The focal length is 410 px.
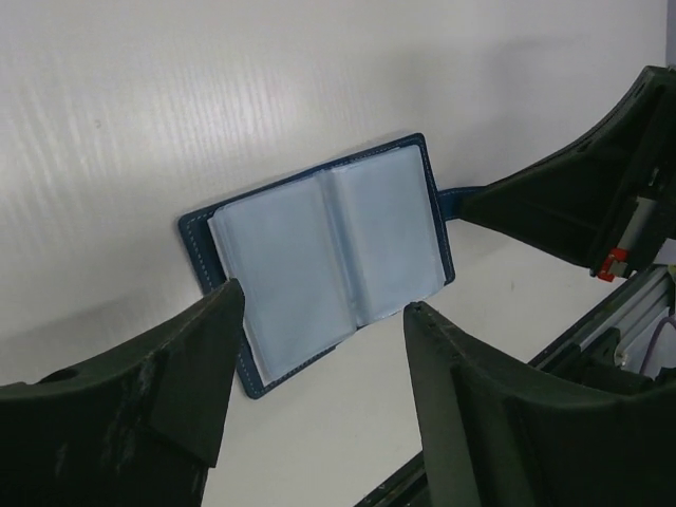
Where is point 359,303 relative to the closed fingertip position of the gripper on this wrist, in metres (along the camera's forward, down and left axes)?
(0.098, 0.008, -0.018)

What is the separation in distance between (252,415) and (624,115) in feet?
0.792

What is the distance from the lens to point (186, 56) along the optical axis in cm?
18.2

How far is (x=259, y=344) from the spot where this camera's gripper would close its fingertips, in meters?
0.076

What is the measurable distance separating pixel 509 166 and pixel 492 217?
10.9cm

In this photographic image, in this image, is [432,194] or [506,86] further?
[506,86]

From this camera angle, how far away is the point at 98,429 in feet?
0.205

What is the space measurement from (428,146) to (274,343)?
0.166 meters

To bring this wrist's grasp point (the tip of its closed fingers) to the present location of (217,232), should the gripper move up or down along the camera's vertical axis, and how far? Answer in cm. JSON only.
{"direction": "up", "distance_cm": 3.1}

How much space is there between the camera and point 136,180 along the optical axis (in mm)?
176

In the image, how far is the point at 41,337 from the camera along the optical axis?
0.161 m

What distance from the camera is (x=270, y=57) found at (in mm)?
206

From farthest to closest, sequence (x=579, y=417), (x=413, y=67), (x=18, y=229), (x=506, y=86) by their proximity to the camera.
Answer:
1. (x=506, y=86)
2. (x=413, y=67)
3. (x=18, y=229)
4. (x=579, y=417)

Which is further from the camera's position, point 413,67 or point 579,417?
point 413,67

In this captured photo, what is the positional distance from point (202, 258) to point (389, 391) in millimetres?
162

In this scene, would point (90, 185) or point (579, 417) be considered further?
point (90, 185)

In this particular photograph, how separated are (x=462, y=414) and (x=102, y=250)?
0.511 feet

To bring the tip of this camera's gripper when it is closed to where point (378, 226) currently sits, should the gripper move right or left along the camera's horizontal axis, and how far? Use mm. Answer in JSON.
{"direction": "right", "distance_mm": 29}

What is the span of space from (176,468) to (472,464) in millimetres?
64

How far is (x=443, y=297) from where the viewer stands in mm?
309

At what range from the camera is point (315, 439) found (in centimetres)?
25.0

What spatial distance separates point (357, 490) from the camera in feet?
0.908

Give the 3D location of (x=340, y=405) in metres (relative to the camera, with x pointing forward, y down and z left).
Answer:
(0.259, 0.092, 0.000)

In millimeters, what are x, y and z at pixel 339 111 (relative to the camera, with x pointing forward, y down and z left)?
(234, -83, 1)

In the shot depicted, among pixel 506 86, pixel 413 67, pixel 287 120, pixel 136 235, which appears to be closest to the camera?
pixel 136 235

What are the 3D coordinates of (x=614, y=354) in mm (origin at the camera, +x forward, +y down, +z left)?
(520, 122, -348)

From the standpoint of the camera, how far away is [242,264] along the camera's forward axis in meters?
0.200
